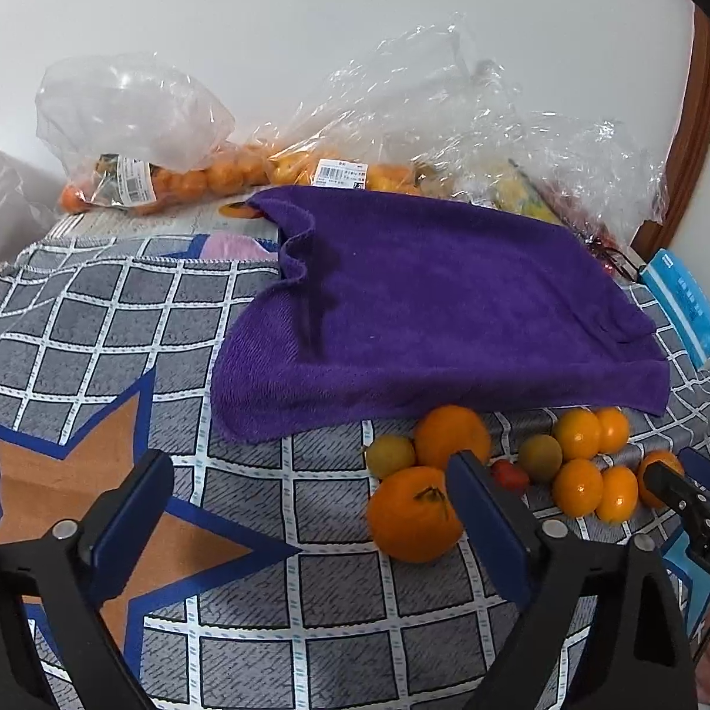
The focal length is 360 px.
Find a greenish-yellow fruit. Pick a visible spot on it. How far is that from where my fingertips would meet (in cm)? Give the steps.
Where the fingertips would meet: at (309, 448), depth ≈ 13.1 cm
Greenish-yellow fruit: at (390, 454), depth ≈ 16.0 cm
Forward = object depth - fingertip depth = 16.0 - 13.1 = 2.9 cm
Right of the fingertips ≈ 3.7 cm
Down from the fingertips ≈ 1.1 cm
Total distance = sqrt(forward^2 + right^2 + down^2) = sqrt(2.9^2 + 3.7^2 + 1.1^2) = 4.8 cm
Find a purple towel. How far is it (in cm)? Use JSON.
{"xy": [406, 305], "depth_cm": 25.1}
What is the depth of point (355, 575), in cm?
13.4
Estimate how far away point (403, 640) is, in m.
0.11
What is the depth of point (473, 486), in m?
0.09
